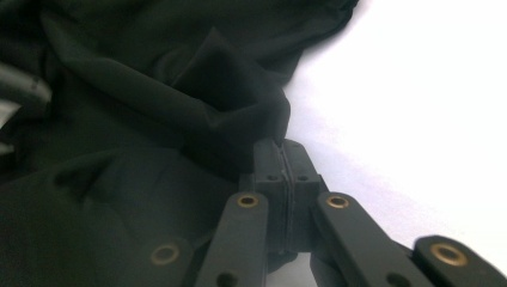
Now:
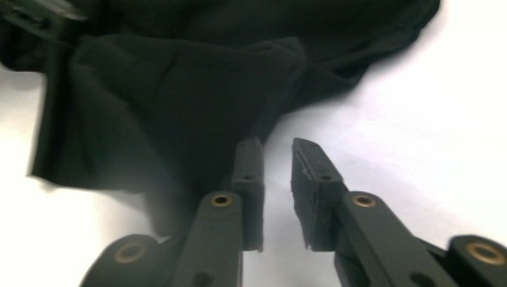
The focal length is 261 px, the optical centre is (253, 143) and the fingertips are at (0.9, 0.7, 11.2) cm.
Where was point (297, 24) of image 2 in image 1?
[230, 10]
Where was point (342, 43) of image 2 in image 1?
[275, 26]
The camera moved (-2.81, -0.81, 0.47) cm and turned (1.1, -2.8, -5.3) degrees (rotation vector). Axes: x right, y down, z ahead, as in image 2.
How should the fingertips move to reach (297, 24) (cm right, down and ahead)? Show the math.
Same point in image 1: (230, 10)
Lens distortion: small
Without the rotation = (230, 10) rotated by (-1.1, 2.8, 5.3) degrees = (255, 16)
Disparity in x = 255 - 297 = -42 px
Pixels from centre = 255 - 253 = 2 px
Depth = (focal length * move right - pixels from centre * move ahead) / disparity = (261 * (-2.81) - 2 * 0.47) / (-42) = (-733.41 - 0.94) / (-42) = -734.35 / (-42) = 17.5 cm
Right of the camera = (x - centre x) * depth / focal length = (297 - 253) * 17.5 / 261 = 3.0 cm
Down from the camera = (y - centre y) * depth / focal length = (24 - 143) * 17.5 / 261 = -8.0 cm
From the fingertips = (right, down, depth) - fingertips = (3.0, -8.0, 17.5) - (0.9, 0.7, 11.2) = (2.1, -8.7, 6.3) cm
Would closing now pinch that exact spot? no
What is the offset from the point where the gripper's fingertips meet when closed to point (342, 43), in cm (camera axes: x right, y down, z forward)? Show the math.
Same point in image 1: (275, 26)
Lens distortion: small
Without the rotation = (275, 26) rotated by (-1.1, 2.8, 5.3) degrees = (298, 34)
Disparity in x = 298 - 342 = -44 px
Pixels from centre = 298 - 253 = 45 px
Depth = (focal length * move right - pixels from centre * move ahead) / disparity = (261 * (-2.81) - 45 * 0.47) / (-44) = (-733.41 - 21.15) / (-44) = -754.56 / (-44) = 17.1 cm
Right of the camera = (x - centre x) * depth / focal length = (342 - 253) * 17.1 / 261 = 5.8 cm
Down from the camera = (y - centre y) * depth / focal length = (43 - 143) * 17.1 / 261 = -6.6 cm
From the fingertips = (right, down, depth) - fingertips = (5.8, -6.6, 17.1) - (0.9, 0.7, 11.2) = (4.9, -7.3, 5.9) cm
Would closing now pinch that exact spot? no
